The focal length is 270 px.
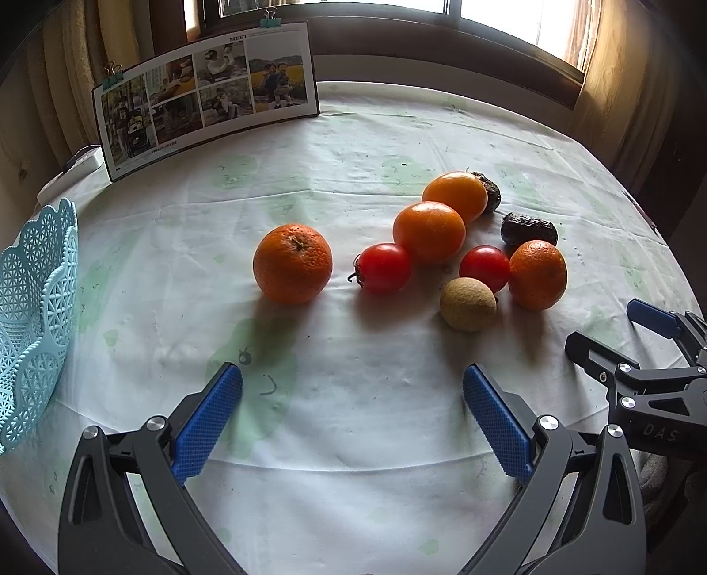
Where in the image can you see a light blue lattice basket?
(31, 319)

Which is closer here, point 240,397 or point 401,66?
point 240,397

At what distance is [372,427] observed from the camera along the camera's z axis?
103mm

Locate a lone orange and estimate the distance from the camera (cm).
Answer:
[293, 263], 11.6 cm

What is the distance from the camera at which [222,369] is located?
0.10 m

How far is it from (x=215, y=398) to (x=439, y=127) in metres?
0.36

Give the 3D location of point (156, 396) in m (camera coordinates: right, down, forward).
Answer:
(-0.096, 0.052, 0.102)

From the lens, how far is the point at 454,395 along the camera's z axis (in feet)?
0.36

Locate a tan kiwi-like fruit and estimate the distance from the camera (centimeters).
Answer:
(469, 304), 11.4 centimeters

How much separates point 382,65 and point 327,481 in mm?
768

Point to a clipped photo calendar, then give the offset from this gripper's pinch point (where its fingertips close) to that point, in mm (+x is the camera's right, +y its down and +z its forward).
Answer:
(208, 93), offset (-171, -270, 98)

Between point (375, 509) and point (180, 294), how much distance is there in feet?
0.49

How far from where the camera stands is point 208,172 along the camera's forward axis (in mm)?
216

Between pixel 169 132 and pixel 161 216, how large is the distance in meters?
0.16

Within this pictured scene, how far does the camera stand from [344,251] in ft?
0.52

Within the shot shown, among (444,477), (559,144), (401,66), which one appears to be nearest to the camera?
(444,477)

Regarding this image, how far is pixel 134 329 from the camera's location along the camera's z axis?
0.12 m

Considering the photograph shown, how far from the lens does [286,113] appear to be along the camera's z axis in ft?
0.93

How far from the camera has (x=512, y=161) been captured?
25.4 centimetres

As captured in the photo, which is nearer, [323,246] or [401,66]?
[323,246]

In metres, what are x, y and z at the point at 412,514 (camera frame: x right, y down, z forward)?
(0.025, 0.091, 0.080)
